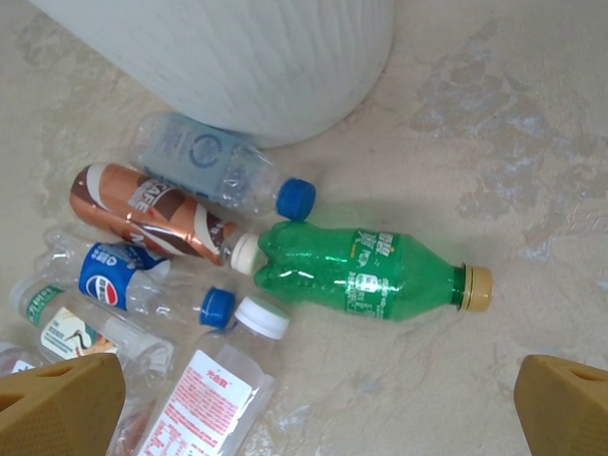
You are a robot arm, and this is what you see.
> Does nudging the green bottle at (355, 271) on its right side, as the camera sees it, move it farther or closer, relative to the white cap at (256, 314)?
closer
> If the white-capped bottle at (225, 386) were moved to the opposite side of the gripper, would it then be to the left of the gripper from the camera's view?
no
